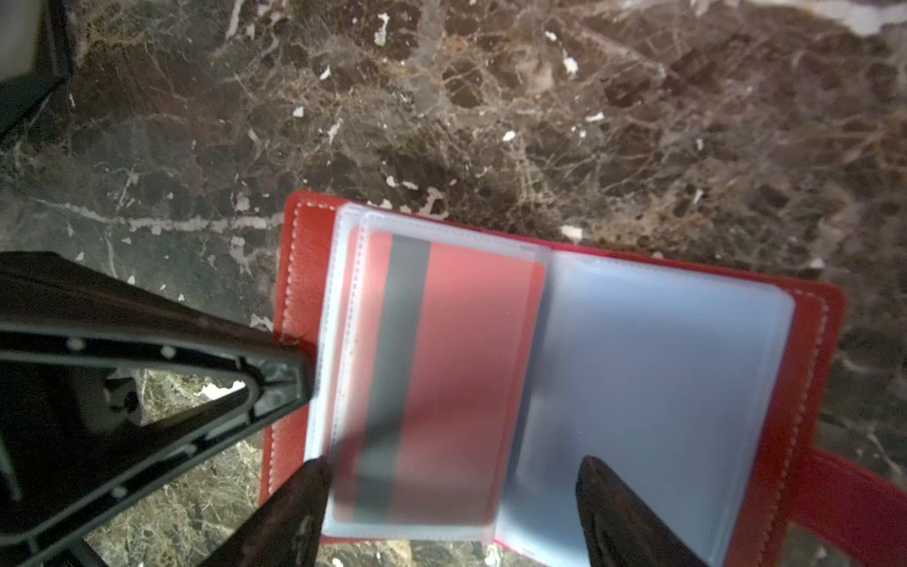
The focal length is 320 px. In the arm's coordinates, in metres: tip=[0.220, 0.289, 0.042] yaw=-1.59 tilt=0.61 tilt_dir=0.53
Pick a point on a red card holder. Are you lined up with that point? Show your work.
Red card holder: at (795, 471)
Where the gripper would land if it went straight down: (451, 469)
Offset right in the image ≈ 0.091 m
Offset up in the image ≈ 0.006 m
Image right, in the arm's axes = (cos(yaw), sin(yaw)) = (cos(-1.59), sin(-1.59)) = (-0.019, -1.000)
Image up, in the arm's axes = (-sin(yaw), cos(yaw)) = (1.000, -0.019)
Move = offset right · image right + offset up · image up = 0.091 · (-0.019, -1.000) + 0.006 · (1.000, -0.019) = (0.004, -0.091) m
New position = tip + move = (0.220, 0.289) + (0.004, -0.091) = (0.224, 0.198) m
Length of the move = √(0.004² + (-0.091)²) = 0.091 m
Lined up (within 0.02 m)? 0.091 ≥ 0.02, so no
